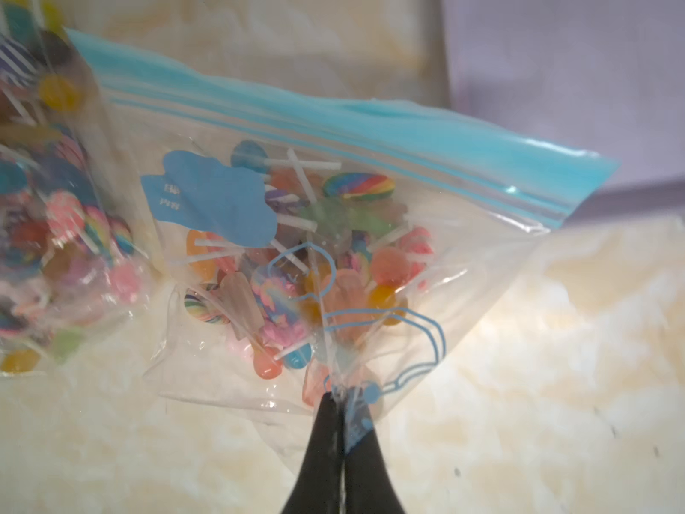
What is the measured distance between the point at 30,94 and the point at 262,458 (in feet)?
0.691

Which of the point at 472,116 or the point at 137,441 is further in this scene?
the point at 137,441

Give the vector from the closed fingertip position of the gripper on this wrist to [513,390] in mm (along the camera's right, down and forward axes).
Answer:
(83, 12, 43)

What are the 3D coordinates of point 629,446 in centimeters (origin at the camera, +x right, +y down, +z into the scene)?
(13.3, 8.3, 13.9)

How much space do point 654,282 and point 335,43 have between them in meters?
0.157

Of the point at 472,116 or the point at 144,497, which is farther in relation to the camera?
the point at 144,497

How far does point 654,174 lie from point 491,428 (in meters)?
0.122

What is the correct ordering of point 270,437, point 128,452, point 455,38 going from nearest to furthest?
point 455,38 < point 270,437 < point 128,452

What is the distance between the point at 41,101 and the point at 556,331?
0.253m

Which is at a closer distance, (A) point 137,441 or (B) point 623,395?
(B) point 623,395

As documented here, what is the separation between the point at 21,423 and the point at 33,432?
1.1 centimetres

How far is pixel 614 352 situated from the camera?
0.128 m

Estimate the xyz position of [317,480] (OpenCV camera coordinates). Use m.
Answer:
(-0.005, 0.045, 0.063)

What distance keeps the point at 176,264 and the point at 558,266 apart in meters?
0.172

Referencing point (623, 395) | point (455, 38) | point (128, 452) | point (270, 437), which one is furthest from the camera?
point (128, 452)

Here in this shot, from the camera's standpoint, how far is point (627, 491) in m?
0.145

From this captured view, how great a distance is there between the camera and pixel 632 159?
10.6 centimetres

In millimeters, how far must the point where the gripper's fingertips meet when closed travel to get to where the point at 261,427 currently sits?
96

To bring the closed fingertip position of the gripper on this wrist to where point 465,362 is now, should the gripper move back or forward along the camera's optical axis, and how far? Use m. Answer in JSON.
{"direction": "forward", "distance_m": 0.043}

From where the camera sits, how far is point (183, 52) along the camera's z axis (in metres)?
0.121

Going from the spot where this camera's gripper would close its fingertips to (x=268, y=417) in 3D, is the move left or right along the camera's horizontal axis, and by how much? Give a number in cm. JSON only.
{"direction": "left", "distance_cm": 4.0}

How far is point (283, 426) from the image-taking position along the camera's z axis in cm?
16.5

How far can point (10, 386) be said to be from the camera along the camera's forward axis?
7.67 inches

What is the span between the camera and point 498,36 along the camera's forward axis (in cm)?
10.2

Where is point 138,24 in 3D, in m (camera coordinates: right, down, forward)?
(-0.090, -0.095, 0.121)

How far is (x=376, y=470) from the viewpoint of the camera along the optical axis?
0.213 feet

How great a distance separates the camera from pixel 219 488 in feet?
0.614
